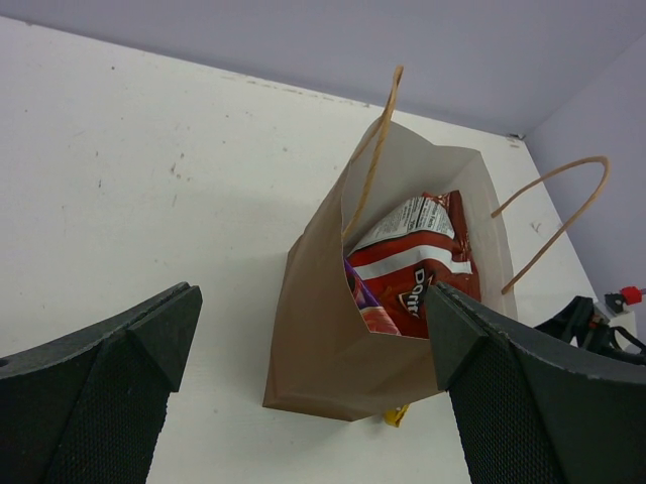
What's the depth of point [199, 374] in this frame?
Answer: 0.436 m
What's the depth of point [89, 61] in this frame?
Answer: 0.582 m
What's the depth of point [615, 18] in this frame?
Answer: 0.729 m
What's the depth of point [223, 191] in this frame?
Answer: 0.563 m
